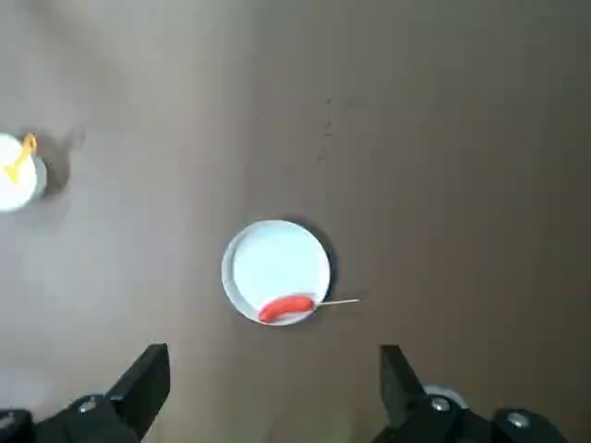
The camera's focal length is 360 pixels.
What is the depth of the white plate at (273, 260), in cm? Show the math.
Actual size ≈ 18.3 cm
Opposite edges: (223, 284), (323, 250)
Apparent size = √((323 - 223)² + (284 - 250)²) = 106 px
Depth = focal length · actual size / apparent size = 360 · 18.3 / 106 = 62.2 cm
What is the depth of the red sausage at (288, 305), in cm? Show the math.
Actual size ≈ 9.5 cm
Opposite edges: (258, 314), (311, 299)
Apparent size = √((311 - 258)² + (314 - 299)²) = 55 px
Depth = focal length · actual size / apparent size = 360 · 9.5 / 55 = 62.2 cm
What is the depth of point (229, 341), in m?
0.65
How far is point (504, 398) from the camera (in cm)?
65.0
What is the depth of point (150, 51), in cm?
60.0
